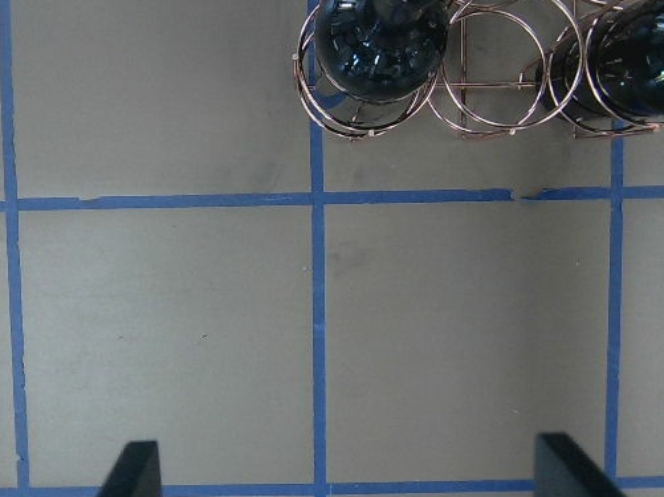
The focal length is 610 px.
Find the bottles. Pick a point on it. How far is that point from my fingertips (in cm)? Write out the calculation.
Where the fingertips would meet: pixel (343, 451), depth ≈ 16.0 cm
Bottles: pixel (381, 40), depth ≈ 29.8 cm
Ahead = object depth − fingertip depth = 29.8 − 16.0 = 13.8 cm
Right of the fingertips ≈ 2.7 cm
Down from the fingertips ≈ -14.8 cm
Distance = √(ahead² + right² + down²) = √(13.8² + 2.7² + (-14.8)²) = 20.4 cm
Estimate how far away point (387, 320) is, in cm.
49.4
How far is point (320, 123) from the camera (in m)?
0.452
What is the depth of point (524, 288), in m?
0.492
